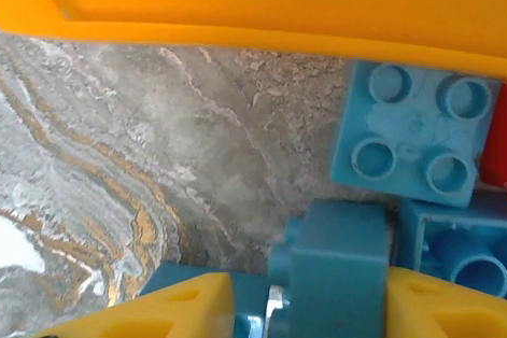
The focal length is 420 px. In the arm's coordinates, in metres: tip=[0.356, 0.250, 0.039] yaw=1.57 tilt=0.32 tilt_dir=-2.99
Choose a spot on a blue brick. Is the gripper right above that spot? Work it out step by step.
Blue brick: at (416, 124)
Spot straight below the gripper: (303, 289)
Gap right in the image ≈ 0.025 m
Gap up in the image ≈ 0.036 m
Image right, in the arm's axes = (cos(yaw), sin(yaw)) = (cos(1.57), sin(1.57)) = (0.001, 1.000)
Image up, in the arm's axes = (-sin(yaw), cos(yaw)) = (-1.000, 0.001)
Move = gap right × image right + gap up × image up = 0.025 × (0.001, 1.000) + 0.036 × (-1.000, 0.001) = (-0.036, 0.025) m
Goal = tip + move = (0.356, 0.250) + (-0.036, 0.025) = (0.320, 0.275) m
Length of the move = √((-0.036)² + 0.025²) = 0.044 m
Lined up (within 0.02 m)? 0.044 ≥ 0.02, so no
